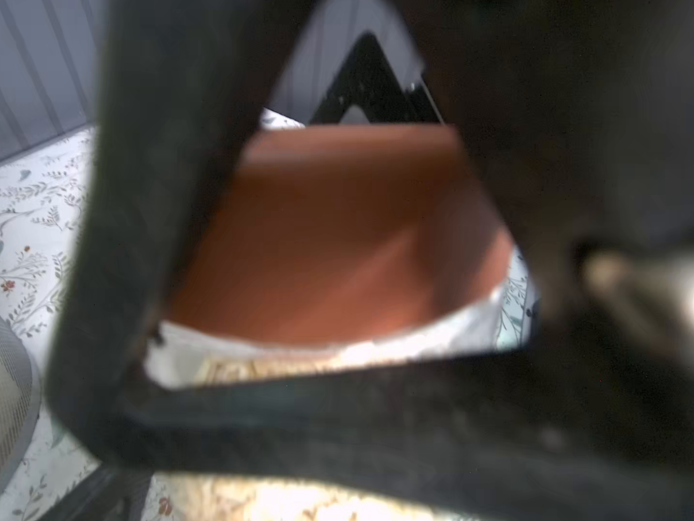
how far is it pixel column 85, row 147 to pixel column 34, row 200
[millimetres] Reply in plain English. Straight-line distance, pixel column 85, row 147 to pixel column 34, row 200: 123 millimetres.
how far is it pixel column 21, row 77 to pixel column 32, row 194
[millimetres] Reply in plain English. Straight-line distance, pixel column 21, row 77 to pixel column 32, row 194: 176 millimetres.
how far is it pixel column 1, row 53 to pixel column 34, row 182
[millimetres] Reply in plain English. Straight-line distance, pixel column 1, row 53 to pixel column 34, row 182: 167 millimetres.
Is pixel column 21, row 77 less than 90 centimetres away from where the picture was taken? yes
